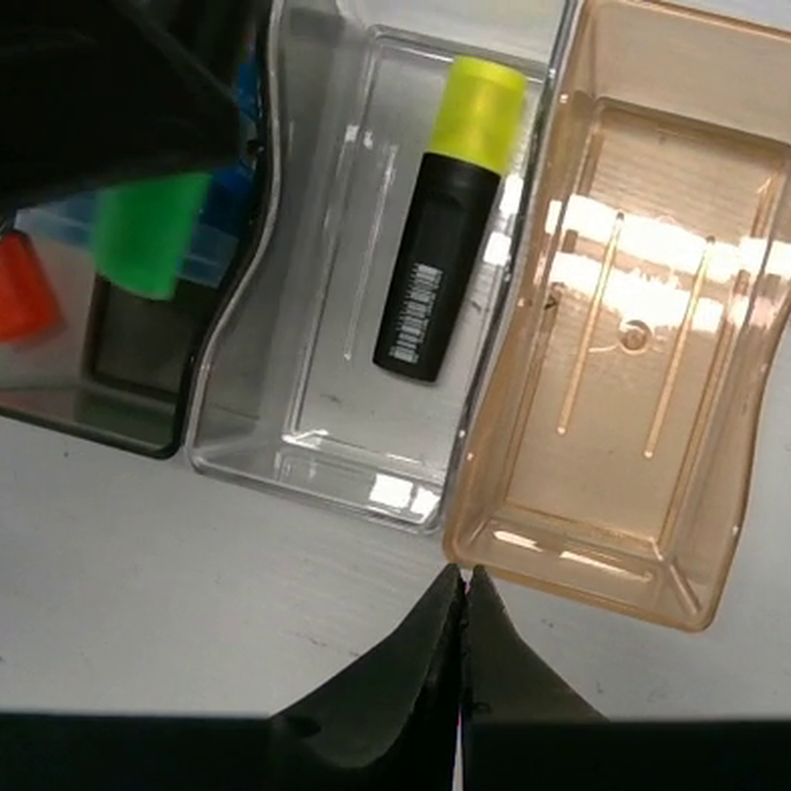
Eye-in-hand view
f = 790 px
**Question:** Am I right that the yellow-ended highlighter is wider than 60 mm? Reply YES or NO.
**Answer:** NO

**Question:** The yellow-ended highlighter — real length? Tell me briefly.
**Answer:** 104 mm or so.

